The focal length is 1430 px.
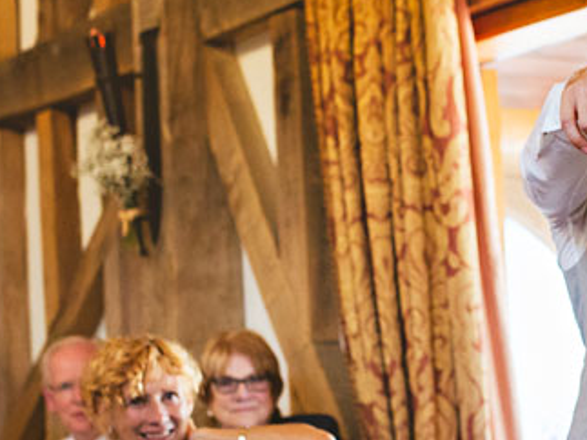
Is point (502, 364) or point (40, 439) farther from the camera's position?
point (40, 439)

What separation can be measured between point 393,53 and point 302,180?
0.76 metres

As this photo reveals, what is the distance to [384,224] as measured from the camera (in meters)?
4.48

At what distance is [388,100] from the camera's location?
14.7 feet

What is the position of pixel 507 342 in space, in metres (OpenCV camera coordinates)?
(0.64, 0.37, 4.29)

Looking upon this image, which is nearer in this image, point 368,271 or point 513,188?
point 368,271

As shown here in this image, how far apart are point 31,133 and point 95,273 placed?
100 centimetres

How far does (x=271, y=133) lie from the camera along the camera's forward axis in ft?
17.8

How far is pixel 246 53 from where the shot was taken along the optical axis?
5.54 meters

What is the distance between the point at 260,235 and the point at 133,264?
911 millimetres

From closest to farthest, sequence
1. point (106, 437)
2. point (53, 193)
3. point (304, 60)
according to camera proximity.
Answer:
point (106, 437) < point (304, 60) < point (53, 193)

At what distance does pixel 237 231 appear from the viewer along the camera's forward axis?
5614mm

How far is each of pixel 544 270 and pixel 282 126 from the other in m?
2.14

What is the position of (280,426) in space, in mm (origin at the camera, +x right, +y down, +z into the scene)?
(-37, 589, 4109)

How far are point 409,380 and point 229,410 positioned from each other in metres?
0.58

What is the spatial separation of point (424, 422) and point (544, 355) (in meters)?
2.33

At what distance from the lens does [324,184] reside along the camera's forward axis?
4895 millimetres

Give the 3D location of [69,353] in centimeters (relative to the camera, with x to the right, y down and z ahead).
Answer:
(-77, 47, 512)

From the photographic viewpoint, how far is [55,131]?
267 inches

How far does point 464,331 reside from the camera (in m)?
4.21

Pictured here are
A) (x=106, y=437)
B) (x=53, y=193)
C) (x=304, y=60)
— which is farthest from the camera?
(x=53, y=193)

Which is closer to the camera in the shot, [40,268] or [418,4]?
[418,4]

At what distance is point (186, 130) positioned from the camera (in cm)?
565
